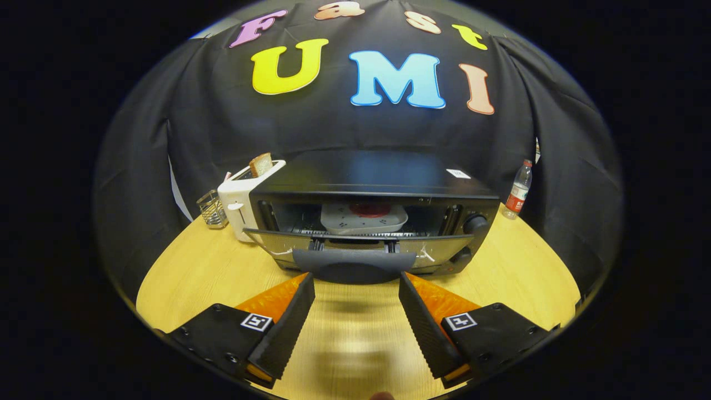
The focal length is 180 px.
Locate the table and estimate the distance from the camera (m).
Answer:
(211, 261), 0.295 m

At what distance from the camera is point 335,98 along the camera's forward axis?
0.550 metres

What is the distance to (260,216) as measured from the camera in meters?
0.206

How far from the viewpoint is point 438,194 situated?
0.604 feet

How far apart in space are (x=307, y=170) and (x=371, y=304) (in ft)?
0.824

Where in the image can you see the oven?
(372, 191)

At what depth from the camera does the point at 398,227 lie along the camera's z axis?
290 millimetres

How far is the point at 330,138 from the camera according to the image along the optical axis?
2.082ft

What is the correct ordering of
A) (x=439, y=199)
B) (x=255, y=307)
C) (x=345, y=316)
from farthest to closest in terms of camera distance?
(x=345, y=316), (x=439, y=199), (x=255, y=307)

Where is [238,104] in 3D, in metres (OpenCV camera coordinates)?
(-0.503, -0.485, 0.501)

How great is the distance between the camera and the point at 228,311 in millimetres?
62

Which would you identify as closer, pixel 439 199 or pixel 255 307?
pixel 255 307

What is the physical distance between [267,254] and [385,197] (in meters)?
0.290

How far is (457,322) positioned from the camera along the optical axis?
0.199ft

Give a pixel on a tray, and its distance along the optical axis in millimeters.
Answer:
[364,219], 303 millimeters

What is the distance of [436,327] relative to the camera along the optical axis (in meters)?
0.065

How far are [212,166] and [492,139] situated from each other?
1.294m

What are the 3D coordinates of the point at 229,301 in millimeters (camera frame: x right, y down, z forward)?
(-232, 192, 217)

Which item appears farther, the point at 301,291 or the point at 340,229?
the point at 340,229

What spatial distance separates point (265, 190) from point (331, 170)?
0.330 feet
